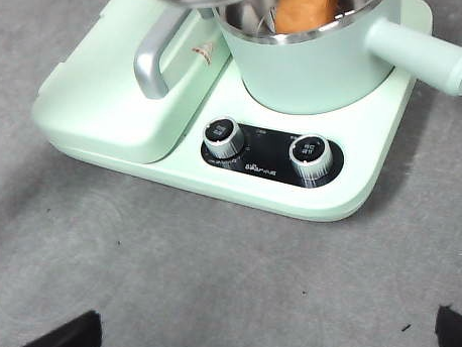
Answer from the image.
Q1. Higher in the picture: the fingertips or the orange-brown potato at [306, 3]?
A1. In the picture, the orange-brown potato at [306, 3] appears higher than the fingertips.

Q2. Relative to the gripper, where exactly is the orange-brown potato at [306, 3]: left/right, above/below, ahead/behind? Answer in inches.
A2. Right 1 inch, up 4 inches, forward 12 inches.

